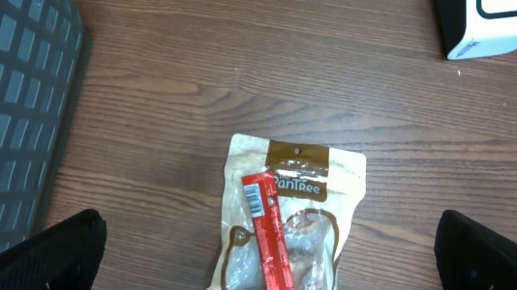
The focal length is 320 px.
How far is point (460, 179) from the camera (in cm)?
36.2
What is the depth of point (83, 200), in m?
0.353
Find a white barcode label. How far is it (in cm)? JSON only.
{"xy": [251, 188], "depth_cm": 32.7}
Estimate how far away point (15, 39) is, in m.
0.244
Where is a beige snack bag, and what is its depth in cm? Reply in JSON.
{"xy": [319, 172], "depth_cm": 34.7}
